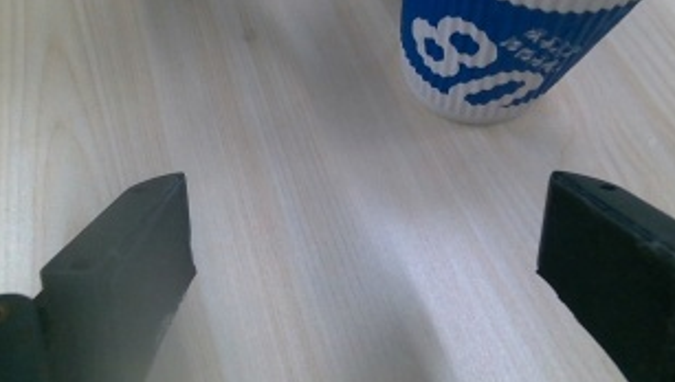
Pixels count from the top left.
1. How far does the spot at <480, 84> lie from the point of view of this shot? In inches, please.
6.1 inches.
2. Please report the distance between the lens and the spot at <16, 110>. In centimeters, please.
I'd estimate 18.0 centimeters.
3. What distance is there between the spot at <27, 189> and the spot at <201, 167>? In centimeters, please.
Straight line: 6.3 centimeters.
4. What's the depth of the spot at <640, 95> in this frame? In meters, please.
Somewhere near 0.190 meters.
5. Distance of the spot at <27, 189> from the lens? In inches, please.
Maybe 6.6 inches.
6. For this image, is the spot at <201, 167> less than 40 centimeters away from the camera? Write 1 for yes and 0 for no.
1
